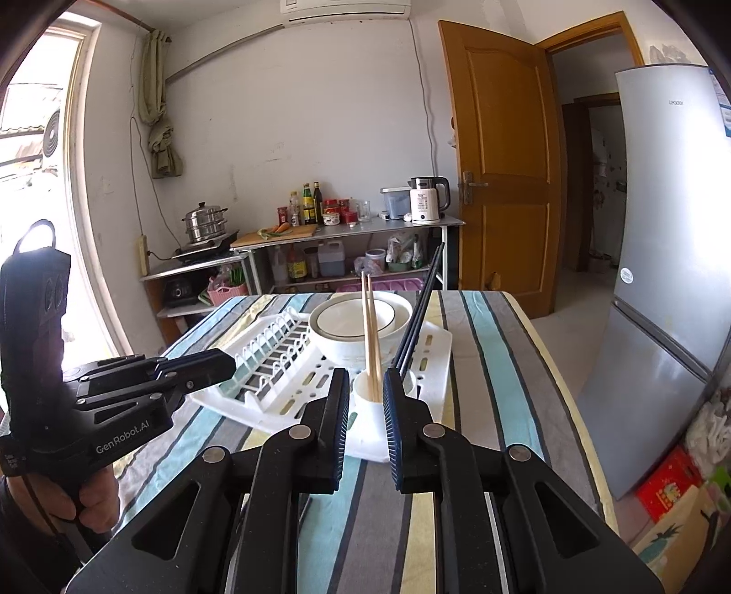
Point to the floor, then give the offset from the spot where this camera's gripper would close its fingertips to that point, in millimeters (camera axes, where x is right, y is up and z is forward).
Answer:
(576,329), offset (1516, -120, 1456)

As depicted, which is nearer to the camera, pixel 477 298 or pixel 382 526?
pixel 382 526

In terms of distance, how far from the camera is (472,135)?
4.010 ft

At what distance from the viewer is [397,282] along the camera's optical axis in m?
1.726

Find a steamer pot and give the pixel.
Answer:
(206, 224)

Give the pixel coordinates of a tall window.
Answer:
[41, 160]

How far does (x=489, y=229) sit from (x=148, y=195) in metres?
2.090

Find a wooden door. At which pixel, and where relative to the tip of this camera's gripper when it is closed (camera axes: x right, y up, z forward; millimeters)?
[503, 160], offset (784, 863, 1156)

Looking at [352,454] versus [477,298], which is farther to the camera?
[477,298]

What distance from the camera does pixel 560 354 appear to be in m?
1.391

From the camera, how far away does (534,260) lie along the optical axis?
1.574 metres

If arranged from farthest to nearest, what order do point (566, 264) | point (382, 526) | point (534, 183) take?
1. point (566, 264)
2. point (534, 183)
3. point (382, 526)

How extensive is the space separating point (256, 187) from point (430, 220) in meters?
1.103

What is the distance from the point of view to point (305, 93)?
1.368m

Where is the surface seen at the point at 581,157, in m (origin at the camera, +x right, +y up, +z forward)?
(2.300, 1.576, 1.980)

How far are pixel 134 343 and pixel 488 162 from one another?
7.315 feet

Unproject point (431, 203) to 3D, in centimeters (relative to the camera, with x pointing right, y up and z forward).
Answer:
(33.7, 51.1, 129.7)

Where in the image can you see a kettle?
(427,198)

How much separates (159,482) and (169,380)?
0.246m

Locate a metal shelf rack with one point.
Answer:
[345, 232]

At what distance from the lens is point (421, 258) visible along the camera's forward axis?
1.745 meters

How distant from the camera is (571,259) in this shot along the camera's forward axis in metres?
2.455

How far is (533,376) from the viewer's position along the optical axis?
1.159ft
